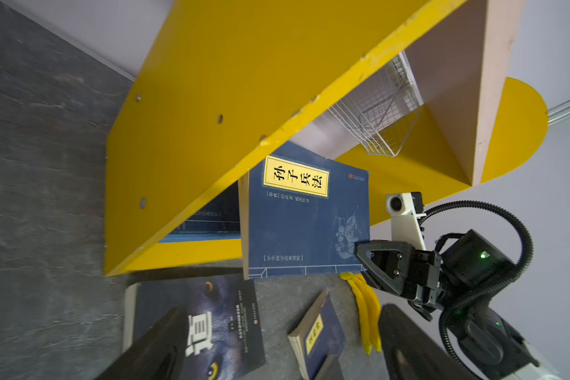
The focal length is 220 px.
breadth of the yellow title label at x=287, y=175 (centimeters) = 3.1
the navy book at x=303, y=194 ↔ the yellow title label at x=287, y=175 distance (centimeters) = 2.8
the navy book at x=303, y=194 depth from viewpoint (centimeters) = 25.1
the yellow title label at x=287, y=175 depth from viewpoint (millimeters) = 242
